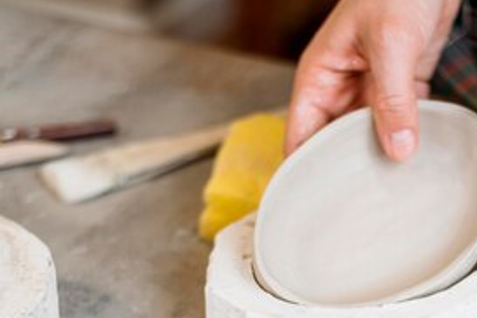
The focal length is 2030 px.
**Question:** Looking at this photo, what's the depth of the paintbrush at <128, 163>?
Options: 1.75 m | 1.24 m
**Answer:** 1.24 m

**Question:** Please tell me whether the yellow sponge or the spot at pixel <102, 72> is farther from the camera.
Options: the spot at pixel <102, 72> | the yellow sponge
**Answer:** the spot at pixel <102, 72>

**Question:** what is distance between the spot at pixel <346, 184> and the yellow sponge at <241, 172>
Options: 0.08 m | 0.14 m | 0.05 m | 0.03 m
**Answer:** 0.08 m

